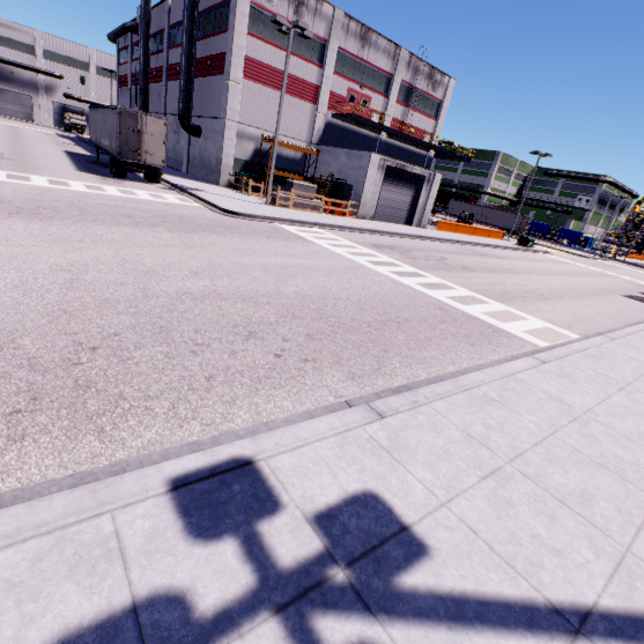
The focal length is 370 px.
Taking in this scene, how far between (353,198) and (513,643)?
96.6ft

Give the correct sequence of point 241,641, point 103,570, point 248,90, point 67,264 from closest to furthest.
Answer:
point 241,641 < point 103,570 < point 67,264 < point 248,90

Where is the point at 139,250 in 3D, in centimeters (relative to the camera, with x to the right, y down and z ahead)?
(-495, -194, 1024)

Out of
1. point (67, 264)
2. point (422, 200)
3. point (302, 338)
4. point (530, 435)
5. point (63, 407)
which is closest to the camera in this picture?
point (63, 407)

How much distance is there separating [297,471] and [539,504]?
101 inches

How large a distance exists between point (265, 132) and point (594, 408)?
102 ft

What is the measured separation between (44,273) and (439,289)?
1144 centimetres

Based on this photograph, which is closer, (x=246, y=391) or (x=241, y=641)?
(x=241, y=641)

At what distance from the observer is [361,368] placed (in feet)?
21.1

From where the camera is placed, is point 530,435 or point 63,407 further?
point 530,435

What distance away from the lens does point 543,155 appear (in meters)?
41.6

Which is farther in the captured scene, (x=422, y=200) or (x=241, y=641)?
(x=422, y=200)

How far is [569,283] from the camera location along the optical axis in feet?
73.1

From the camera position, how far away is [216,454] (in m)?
3.55

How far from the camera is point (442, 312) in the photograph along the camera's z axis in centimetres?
1067

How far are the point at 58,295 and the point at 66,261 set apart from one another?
6.72 feet

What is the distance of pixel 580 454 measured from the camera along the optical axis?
15.8 ft

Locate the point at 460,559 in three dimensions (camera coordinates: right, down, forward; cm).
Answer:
(116, 198, 303)

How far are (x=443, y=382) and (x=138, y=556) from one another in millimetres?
4692

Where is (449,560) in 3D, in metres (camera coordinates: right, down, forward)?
(1.05, 1.96, 3.00)

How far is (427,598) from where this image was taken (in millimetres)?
2679

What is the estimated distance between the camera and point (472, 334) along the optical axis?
9.37m

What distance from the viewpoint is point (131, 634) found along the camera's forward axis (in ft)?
7.13
